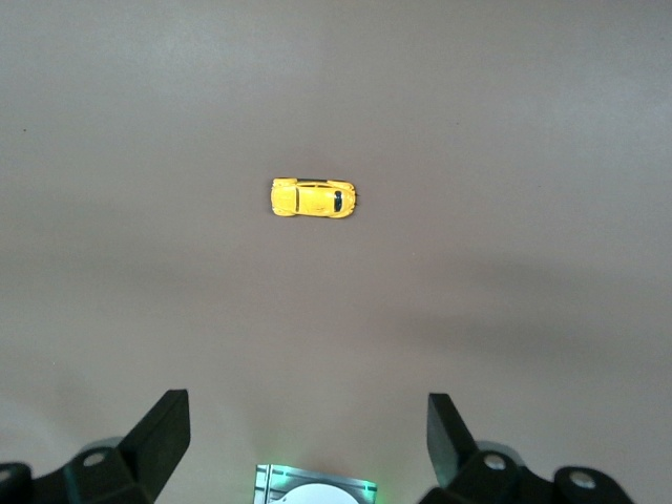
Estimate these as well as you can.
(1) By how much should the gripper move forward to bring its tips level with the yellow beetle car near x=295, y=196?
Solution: Roughly 346 mm.
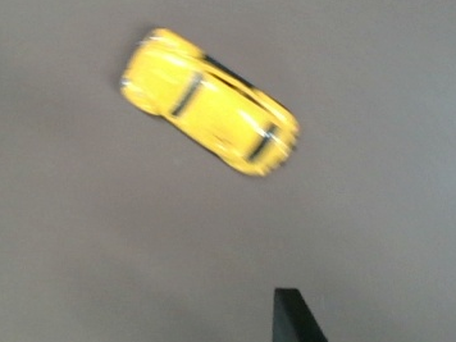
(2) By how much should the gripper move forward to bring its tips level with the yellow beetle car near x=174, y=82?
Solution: Roughly 111 mm.
